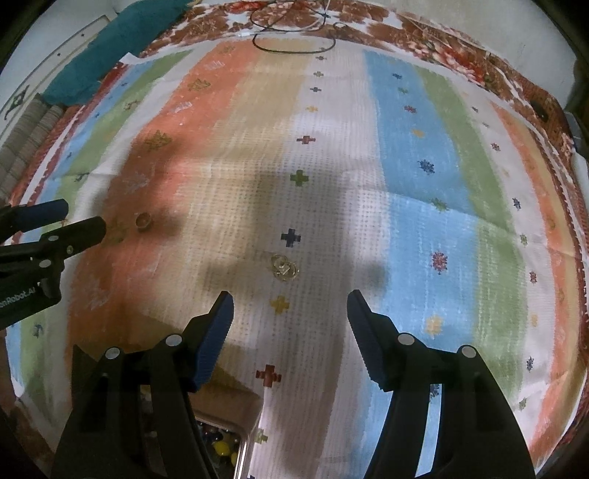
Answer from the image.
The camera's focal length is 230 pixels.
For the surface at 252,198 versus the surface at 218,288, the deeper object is the surface at 252,198.
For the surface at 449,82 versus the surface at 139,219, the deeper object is the surface at 449,82.
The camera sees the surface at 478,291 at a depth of 16.8 cm.
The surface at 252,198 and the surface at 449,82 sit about 50.4 cm from each other.
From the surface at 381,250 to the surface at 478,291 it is 12.2 cm.
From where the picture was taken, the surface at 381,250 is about 18.1 cm away.
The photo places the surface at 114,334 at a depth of 15.1 cm.
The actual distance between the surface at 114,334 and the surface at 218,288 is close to 12.2 cm.
